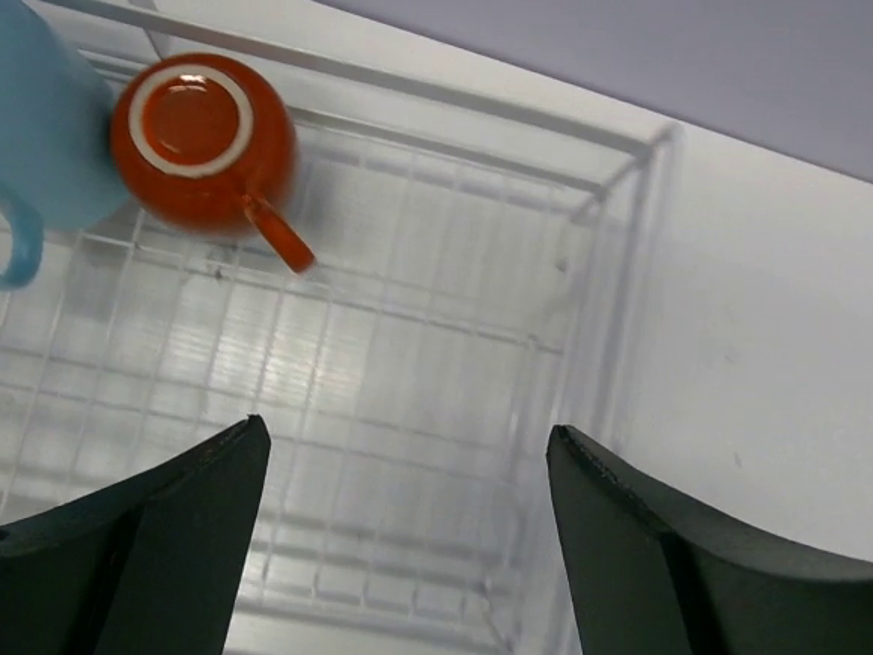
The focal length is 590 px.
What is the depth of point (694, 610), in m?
0.069
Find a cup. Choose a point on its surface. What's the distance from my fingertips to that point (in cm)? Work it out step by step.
Where the fingertips would meet: pixel (406, 435), depth ≈ 14.9 cm
Cup: pixel (202, 131), depth ≈ 25.1 cm
Forward = object depth − fingertip depth = 25.1 − 14.9 = 10.2 cm
Right of the fingertips ≈ -9.2 cm
Down from the fingertips ≈ -11.8 cm
Distance = √(forward² + right² + down²) = √(10.2² + (-9.2)² + (-11.8)²) = 18.1 cm
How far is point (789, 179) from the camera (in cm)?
39.5
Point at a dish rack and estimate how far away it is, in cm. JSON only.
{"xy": [459, 322], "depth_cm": 36.5}
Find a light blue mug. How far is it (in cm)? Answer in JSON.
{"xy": [32, 106], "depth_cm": 22.9}
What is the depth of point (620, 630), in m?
0.096
